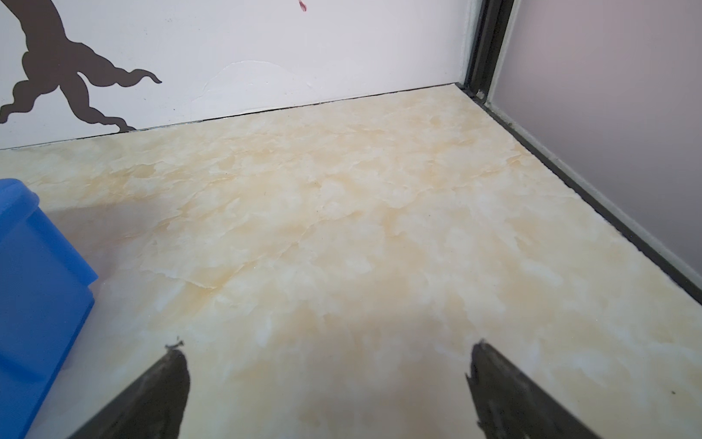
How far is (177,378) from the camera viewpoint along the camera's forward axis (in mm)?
89

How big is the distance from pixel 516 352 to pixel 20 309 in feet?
0.940

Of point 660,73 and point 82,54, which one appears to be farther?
point 82,54

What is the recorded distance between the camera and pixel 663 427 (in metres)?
0.165

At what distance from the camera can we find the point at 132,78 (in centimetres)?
38.5

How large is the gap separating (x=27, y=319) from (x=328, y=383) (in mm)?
177

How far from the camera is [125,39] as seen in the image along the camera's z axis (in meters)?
0.357

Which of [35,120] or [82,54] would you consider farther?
[35,120]

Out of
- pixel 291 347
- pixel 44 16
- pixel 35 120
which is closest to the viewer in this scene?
pixel 291 347

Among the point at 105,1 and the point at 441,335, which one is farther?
the point at 105,1

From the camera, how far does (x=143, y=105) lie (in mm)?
407

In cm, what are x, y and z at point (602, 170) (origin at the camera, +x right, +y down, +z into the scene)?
(26.8, -5.1, 33.1)

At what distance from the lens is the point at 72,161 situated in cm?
33.9

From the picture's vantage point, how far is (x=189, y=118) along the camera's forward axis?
42.9cm

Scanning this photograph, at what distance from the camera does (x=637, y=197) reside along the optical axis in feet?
1.002

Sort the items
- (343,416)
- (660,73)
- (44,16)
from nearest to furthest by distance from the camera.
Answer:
(343,416), (660,73), (44,16)

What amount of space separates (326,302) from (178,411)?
0.124 m

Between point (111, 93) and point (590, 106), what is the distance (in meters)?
0.621

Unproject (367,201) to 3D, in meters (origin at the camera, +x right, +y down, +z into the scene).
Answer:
(0.014, -0.017, 0.275)

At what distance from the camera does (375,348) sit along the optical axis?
18.9 cm

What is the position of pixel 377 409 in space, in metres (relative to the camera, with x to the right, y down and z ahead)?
(0.013, 0.096, 0.167)

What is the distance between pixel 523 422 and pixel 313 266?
167 mm

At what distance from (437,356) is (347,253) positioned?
3.58 inches
